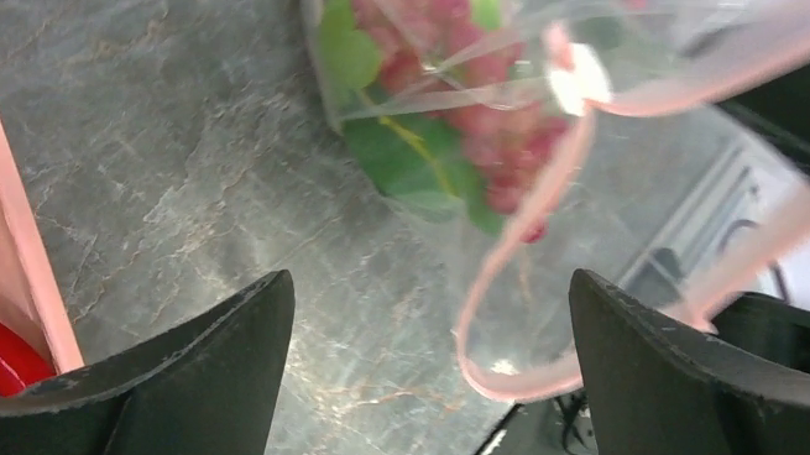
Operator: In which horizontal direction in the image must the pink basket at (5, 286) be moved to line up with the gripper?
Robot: Right.
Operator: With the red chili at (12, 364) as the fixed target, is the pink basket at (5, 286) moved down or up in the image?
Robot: Down.
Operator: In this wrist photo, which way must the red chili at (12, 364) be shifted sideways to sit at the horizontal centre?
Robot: Right.
